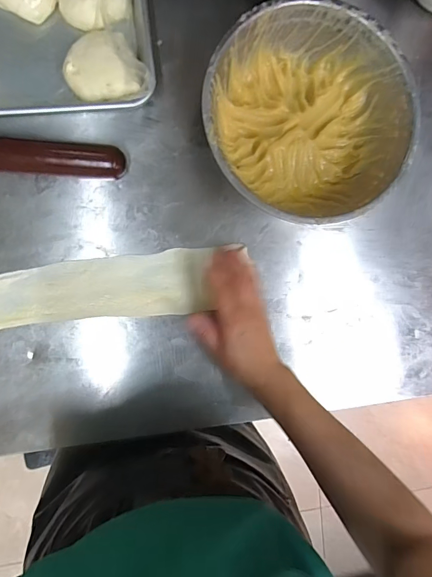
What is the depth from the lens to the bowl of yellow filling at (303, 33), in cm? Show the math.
Edges: (311, 0), (311, 226)
Actual span parallel to the image plane ~ 27.6 cm
Apparent span = 226 - 0 = 226 px
Focal length ~ 370 px
Depth = focal length * actual span / apparent span = 370 * 27.6 / 226 = 45.2 cm
